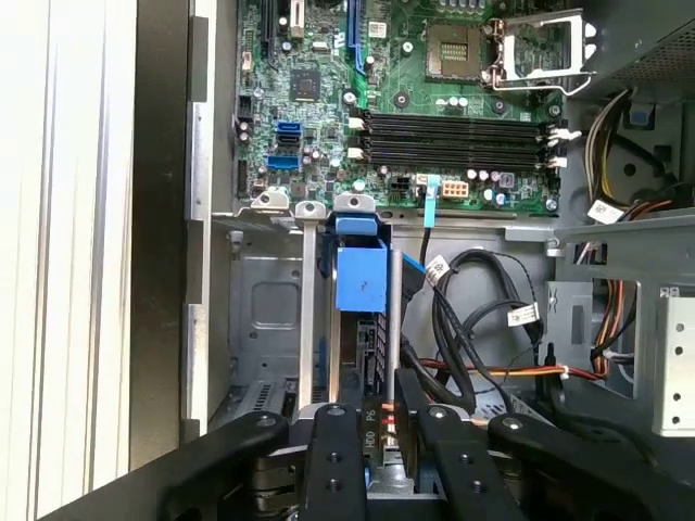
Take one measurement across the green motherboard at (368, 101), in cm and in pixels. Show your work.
Physical size ≈ 24.6 cm
Edges: (238, 97), (562, 107)
Size in the image = √((562 - 238)² + (107 - 97)²) = 324 px
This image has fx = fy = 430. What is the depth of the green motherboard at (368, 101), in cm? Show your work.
Depth = focal length · physical size / size in the image = 430 · 24.6 / 324 = 32.6 cm
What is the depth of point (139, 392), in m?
0.161
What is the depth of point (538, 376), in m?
0.311
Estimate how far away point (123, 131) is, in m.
0.328
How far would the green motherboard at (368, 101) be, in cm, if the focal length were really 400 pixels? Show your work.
Depth = focal length · physical size / size in the image = 400 · 24.6 / 324 = 30.4 cm
